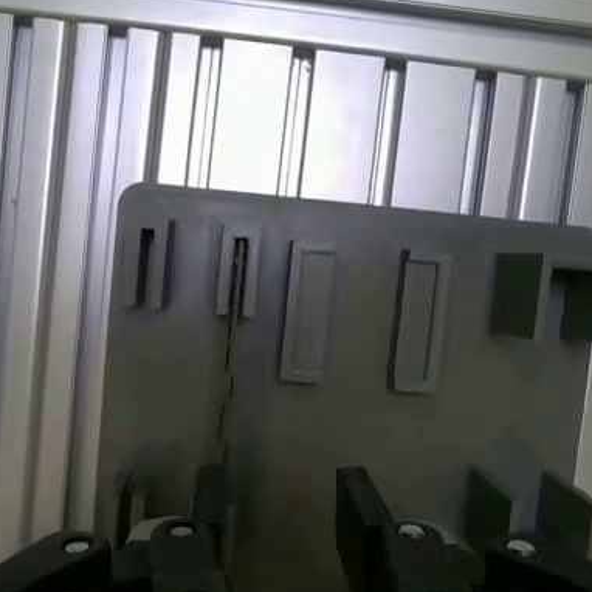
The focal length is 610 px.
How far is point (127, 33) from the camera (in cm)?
25.9
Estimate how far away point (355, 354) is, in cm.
25.9
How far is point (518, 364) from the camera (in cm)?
26.2
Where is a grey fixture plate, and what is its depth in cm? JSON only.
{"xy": [352, 378], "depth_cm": 25.9}
